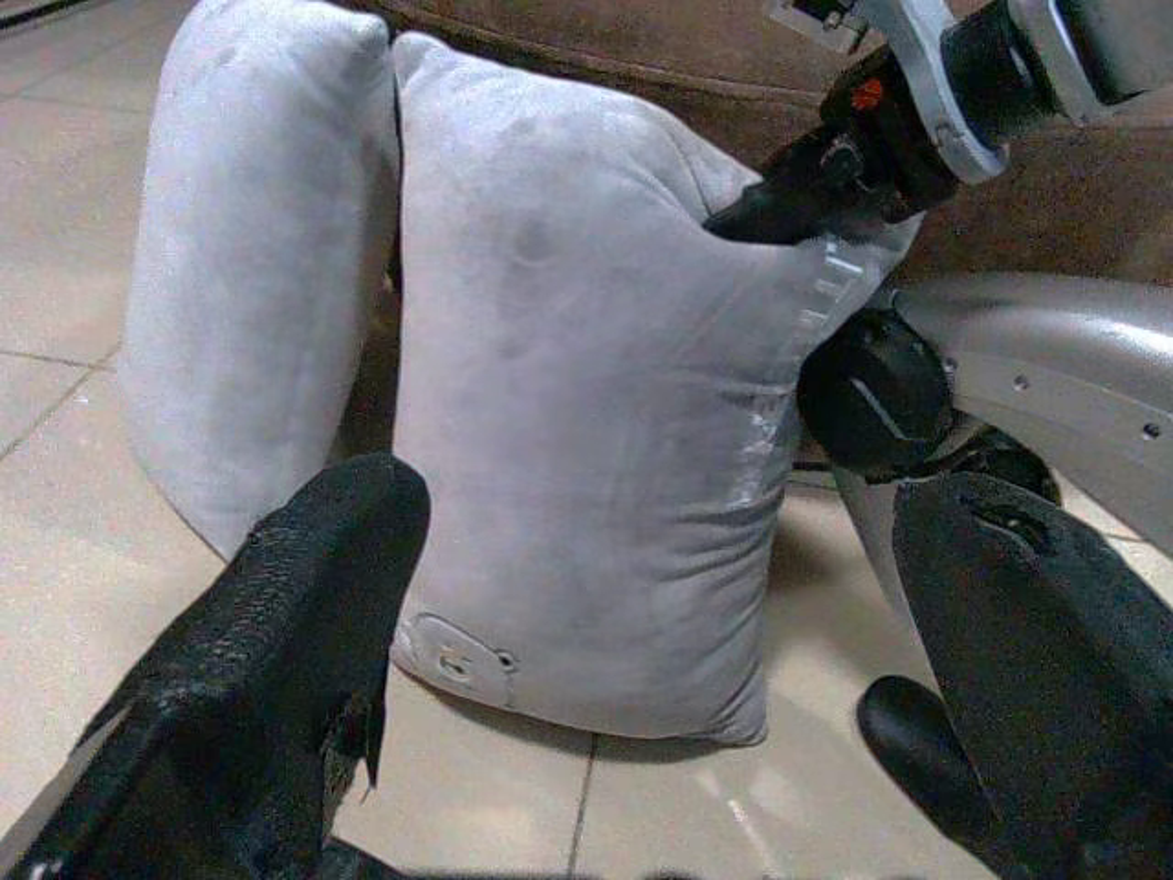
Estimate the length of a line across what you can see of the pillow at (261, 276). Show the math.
Real size ≈ 18.0 cm
Opposite edges: (134, 260), (376, 291)
Apparent size = √((376 − 134)² + (291 − 260)²) = 244 px
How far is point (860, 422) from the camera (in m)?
0.39
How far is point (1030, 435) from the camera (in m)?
0.33
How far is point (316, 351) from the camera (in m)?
0.52
